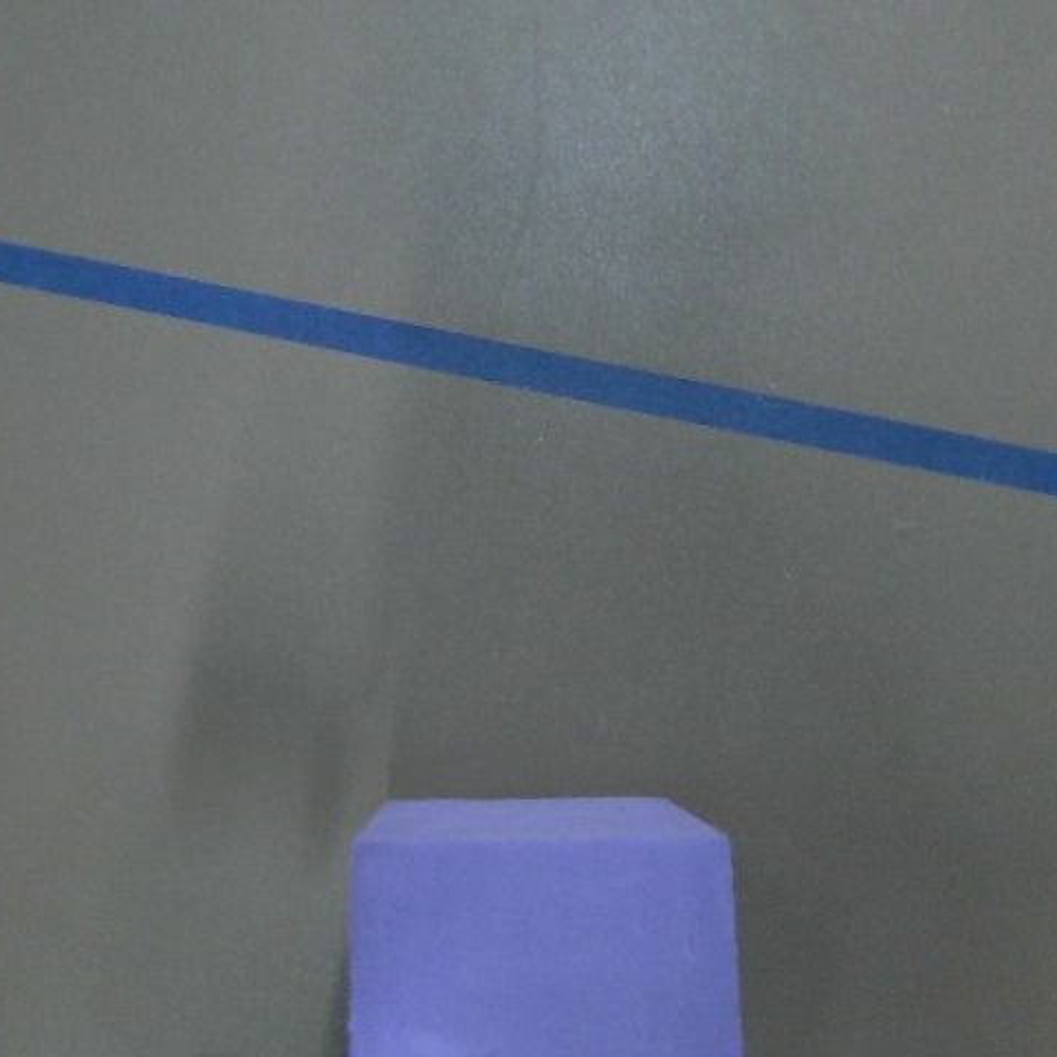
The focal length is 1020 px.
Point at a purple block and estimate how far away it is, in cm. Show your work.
Location: (522, 925)
Opposite edges: (351, 927), (734, 927)
Apparent size = 734 - 351 = 383 px
Real size ≈ 6.0 cm
Distance from the camera = focal length * real size / apparent size = 1020 * 6.0 / 383 = 16.0 cm
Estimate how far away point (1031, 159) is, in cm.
24.3
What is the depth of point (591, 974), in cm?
15.7
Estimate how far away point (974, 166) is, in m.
0.243
